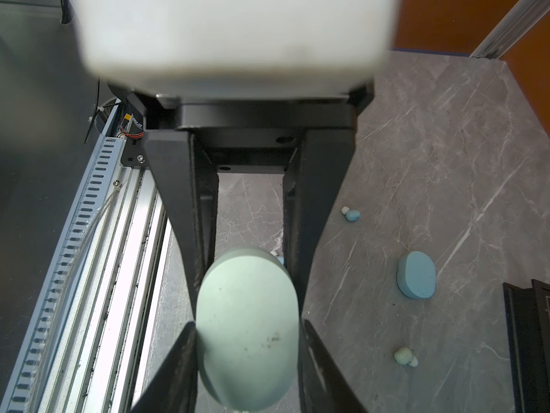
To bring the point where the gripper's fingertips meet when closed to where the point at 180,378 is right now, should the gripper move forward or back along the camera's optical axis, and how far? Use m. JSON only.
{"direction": "back", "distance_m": 0.028}

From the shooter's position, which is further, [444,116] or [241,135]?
[444,116]

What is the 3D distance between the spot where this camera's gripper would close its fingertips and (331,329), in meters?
0.259

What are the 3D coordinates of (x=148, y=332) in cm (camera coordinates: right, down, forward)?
(-16.1, 15.0, 28.0)

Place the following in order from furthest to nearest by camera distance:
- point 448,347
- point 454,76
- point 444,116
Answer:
point 454,76 > point 444,116 > point 448,347

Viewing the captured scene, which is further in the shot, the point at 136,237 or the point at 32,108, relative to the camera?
the point at 32,108

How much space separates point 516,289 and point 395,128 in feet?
0.955

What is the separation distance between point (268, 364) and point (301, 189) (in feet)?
0.205

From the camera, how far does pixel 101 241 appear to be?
1.010ft

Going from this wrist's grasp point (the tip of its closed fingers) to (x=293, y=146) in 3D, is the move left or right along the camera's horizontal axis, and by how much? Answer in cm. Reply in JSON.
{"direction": "right", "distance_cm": 2.0}

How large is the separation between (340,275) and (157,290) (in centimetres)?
25.5

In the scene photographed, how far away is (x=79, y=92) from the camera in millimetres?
395

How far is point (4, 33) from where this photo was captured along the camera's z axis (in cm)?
41.9

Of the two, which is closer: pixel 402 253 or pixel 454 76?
pixel 402 253

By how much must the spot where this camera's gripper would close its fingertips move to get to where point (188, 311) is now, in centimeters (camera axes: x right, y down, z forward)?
(-10.2, 8.1, 20.0)

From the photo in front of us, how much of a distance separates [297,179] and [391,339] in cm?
32.0

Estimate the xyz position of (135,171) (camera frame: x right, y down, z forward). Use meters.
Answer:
(-0.229, -0.054, 0.355)

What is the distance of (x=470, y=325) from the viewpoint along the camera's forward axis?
1.154ft

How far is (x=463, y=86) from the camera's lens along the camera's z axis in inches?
21.65

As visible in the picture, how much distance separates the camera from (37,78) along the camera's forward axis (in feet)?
1.284

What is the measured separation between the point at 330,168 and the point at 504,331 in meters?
0.424

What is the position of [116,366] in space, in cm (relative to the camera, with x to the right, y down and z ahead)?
(-19.2, 18.1, 26.4)

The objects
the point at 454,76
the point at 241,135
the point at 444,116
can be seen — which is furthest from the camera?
the point at 454,76

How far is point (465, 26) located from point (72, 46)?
908 mm

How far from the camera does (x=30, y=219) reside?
0.300 meters

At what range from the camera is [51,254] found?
28.9 centimetres

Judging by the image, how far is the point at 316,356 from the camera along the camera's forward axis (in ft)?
0.249
